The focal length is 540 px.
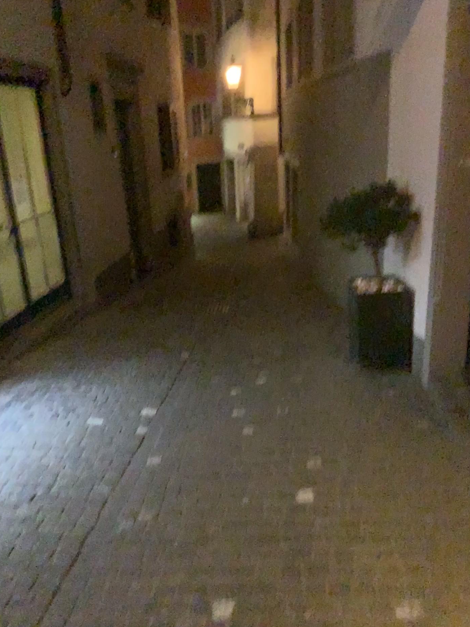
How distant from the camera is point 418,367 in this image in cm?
386

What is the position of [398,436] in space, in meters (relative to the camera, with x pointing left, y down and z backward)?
(-1.03, 0.77, -3.41)

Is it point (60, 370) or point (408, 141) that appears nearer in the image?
point (408, 141)

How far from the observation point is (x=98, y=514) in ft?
9.07

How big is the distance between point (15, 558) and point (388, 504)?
1.78 metres

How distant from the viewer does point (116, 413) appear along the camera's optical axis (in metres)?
3.91

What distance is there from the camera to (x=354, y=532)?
2501 millimetres

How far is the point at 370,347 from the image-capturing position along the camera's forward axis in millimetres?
4365

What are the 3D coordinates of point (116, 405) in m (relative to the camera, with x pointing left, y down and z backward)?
(0.87, 0.68, -3.99)

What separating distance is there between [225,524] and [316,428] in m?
1.25

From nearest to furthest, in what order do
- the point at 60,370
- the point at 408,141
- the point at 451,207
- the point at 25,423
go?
1. the point at 451,207
2. the point at 25,423
3. the point at 408,141
4. the point at 60,370

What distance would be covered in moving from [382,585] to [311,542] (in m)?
0.38

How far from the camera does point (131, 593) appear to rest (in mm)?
2191

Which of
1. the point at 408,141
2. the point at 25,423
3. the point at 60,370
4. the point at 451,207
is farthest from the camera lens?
the point at 60,370

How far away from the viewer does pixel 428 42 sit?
355 cm

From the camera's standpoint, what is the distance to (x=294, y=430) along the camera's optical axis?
3664 mm

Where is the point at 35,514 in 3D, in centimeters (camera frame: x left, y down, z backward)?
(101, 102, -275)

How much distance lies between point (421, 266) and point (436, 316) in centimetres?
36

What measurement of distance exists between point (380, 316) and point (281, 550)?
93.5 inches

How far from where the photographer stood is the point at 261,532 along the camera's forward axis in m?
2.52

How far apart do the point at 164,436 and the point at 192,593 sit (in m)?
1.56
